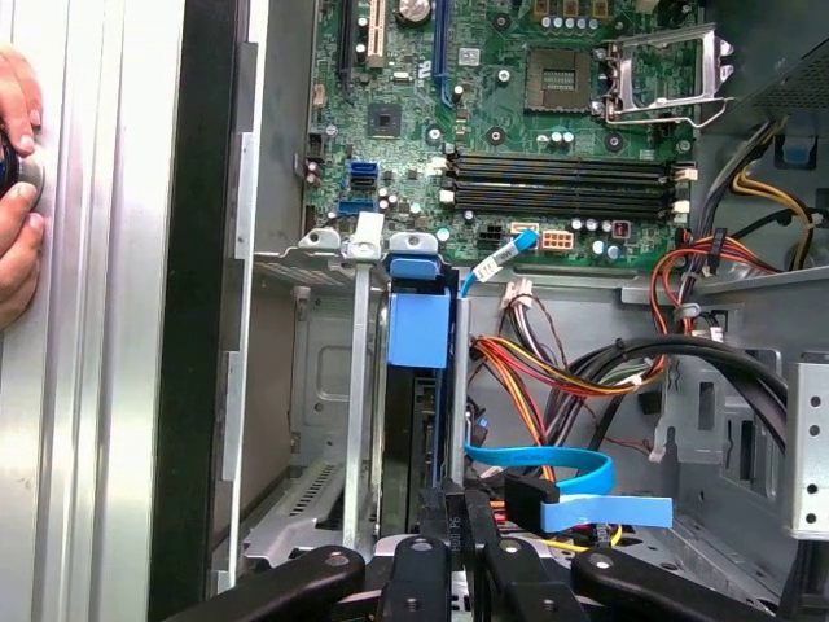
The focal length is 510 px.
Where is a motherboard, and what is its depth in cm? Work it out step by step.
Pixel: (459, 122)
Edges: (309, 124), (694, 135)
Apparent size = √((694 − 309)² + (135 − 124)²) = 385 px
Physical size ≈ 24.4 cm
Depth = focal length × physical size ÷ apparent size = 510 × 24.4 ÷ 385 = 32.3 cm
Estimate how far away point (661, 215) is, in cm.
31.5
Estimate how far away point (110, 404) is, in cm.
35.0
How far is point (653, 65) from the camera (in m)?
0.322
